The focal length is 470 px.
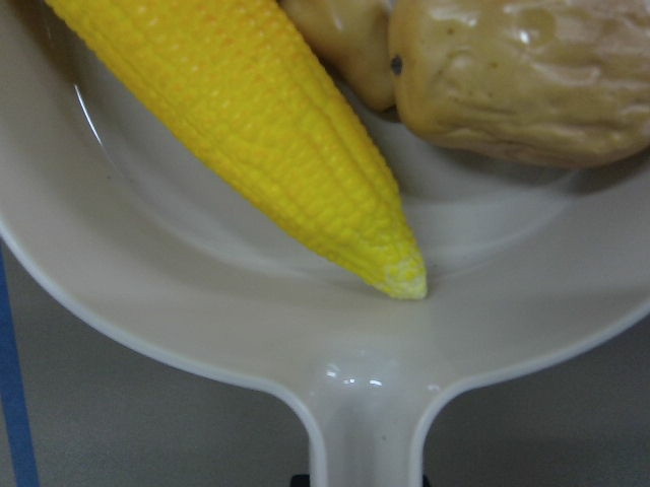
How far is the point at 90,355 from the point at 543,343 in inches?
6.84

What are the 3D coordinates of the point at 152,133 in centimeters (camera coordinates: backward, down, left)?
(-17.4, -4.2, 6.4)

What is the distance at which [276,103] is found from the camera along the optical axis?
0.449 feet

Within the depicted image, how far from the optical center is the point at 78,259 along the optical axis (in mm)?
142

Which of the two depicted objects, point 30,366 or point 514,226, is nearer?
point 514,226

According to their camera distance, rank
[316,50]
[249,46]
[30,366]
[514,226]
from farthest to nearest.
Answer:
[30,366] > [514,226] > [316,50] > [249,46]

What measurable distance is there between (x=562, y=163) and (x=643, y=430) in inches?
5.96

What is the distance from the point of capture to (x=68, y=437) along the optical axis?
0.684 ft

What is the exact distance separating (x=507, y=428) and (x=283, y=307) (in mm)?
122

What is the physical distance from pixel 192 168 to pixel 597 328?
14.4 centimetres

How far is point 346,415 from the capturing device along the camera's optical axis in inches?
5.52

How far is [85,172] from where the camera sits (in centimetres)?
16.4

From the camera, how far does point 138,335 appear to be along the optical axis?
5.11 inches

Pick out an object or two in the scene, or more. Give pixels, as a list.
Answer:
- potato (528, 71)

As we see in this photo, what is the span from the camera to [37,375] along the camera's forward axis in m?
0.200

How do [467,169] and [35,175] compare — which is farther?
[467,169]

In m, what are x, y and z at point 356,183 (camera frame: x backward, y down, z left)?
(-0.148, -0.020, -0.010)

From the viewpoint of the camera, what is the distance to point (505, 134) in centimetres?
13.4
